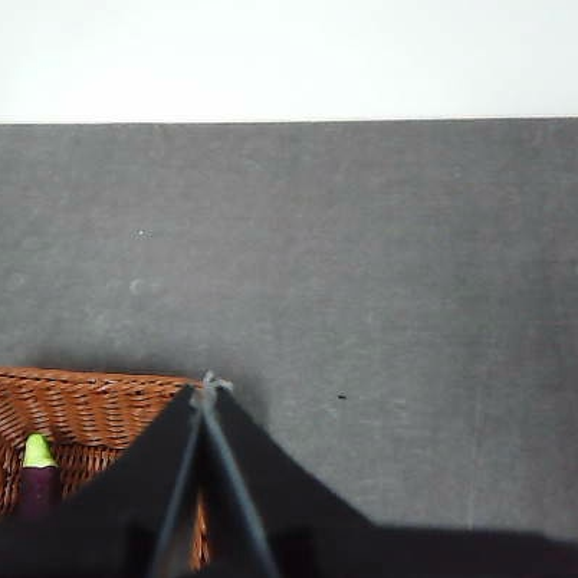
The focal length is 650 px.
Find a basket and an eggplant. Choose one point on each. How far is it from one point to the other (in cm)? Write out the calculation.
Basket: pixel (91, 414), depth ≈ 43.1 cm
Eggplant: pixel (40, 476), depth ≈ 40.3 cm
Gap in the image plane ≈ 4.1 cm
Depth gap = 43.1 − 40.3 = 2.8 cm
Total distance = √(gap in the image plane² + depth gap²) = √(4.1² + 2.8²) = 5.0 cm
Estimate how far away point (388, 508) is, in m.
0.421
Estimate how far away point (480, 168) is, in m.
0.567
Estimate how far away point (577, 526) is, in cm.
40.5
